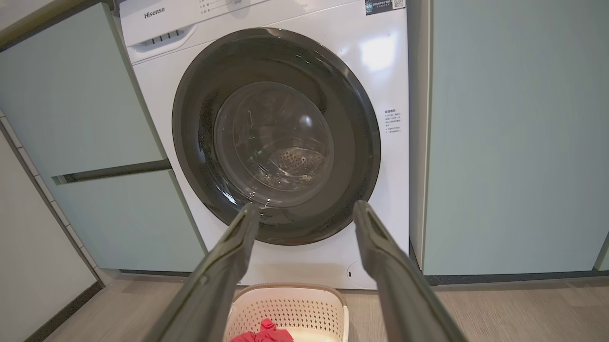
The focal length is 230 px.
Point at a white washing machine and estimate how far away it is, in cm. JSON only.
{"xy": [380, 57], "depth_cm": 42.3}
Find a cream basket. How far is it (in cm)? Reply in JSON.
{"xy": [295, 304], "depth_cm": 60.1}
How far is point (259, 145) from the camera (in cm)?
57.8
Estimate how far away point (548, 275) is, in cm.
56.8
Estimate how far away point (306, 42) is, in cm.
41.5
